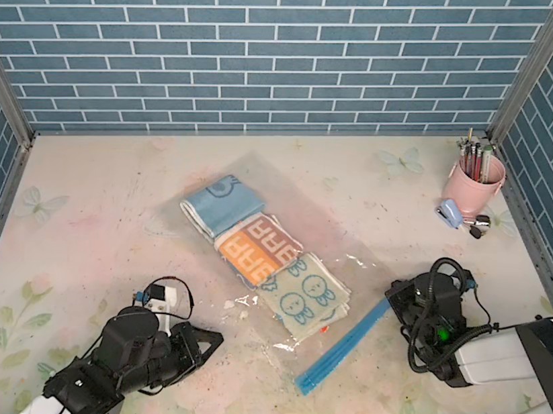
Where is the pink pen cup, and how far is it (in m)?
(473, 183), 1.011 m
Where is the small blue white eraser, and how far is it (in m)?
(448, 210), 1.051 m
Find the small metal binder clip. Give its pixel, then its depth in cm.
(481, 220), 106.1 cm
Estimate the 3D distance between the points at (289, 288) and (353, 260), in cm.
15.4
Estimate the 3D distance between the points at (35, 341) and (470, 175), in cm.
90.2
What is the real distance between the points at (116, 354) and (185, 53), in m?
0.687
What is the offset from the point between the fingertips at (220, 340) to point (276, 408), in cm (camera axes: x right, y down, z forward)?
9.4, 12.0, 2.0
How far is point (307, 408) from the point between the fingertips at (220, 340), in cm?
18.9
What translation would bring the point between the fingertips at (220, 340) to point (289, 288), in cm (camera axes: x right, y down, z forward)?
12.6, -5.4, 13.5
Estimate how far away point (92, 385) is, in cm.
62.6
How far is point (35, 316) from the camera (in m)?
0.926
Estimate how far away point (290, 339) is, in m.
0.879
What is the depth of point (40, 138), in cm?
124.4
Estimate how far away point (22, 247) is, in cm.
103.8
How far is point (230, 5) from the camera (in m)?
0.997
